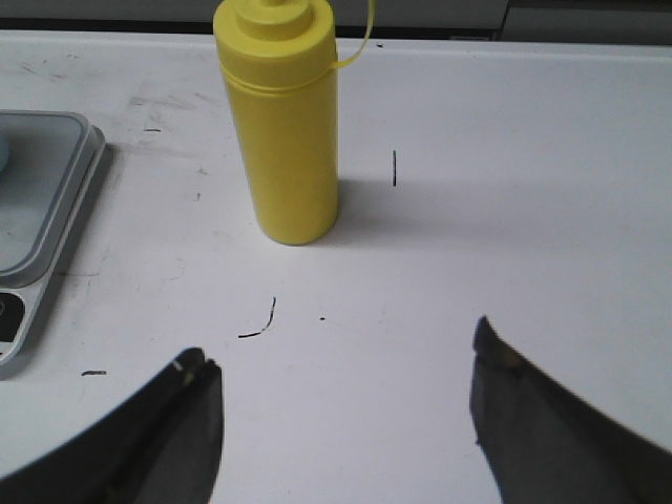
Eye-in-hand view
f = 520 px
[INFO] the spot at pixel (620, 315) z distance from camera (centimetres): 35
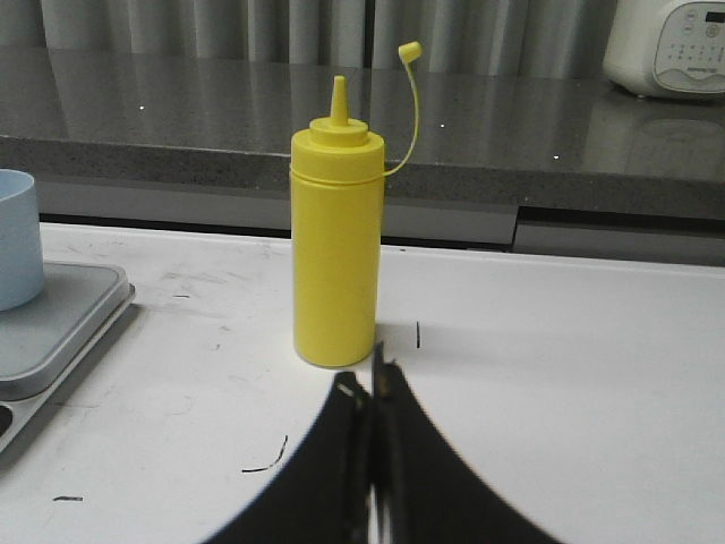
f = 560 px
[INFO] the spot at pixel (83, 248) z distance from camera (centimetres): 57
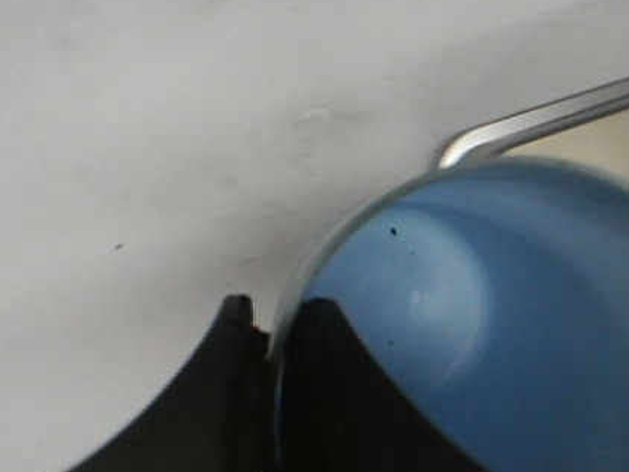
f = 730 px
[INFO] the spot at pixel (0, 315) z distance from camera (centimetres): 28
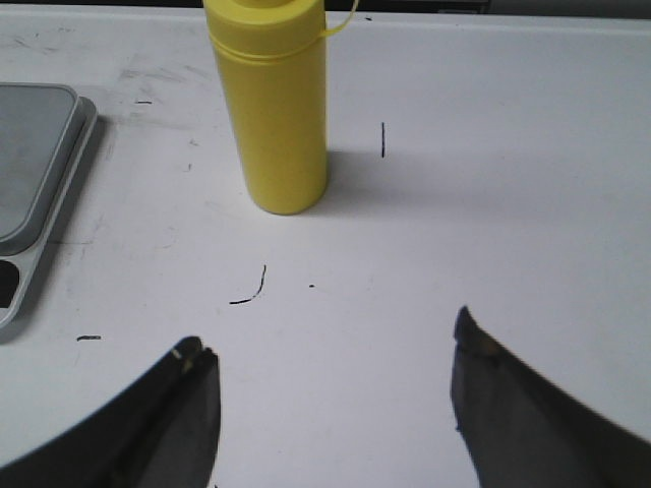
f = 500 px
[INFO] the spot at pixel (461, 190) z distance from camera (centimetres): 39
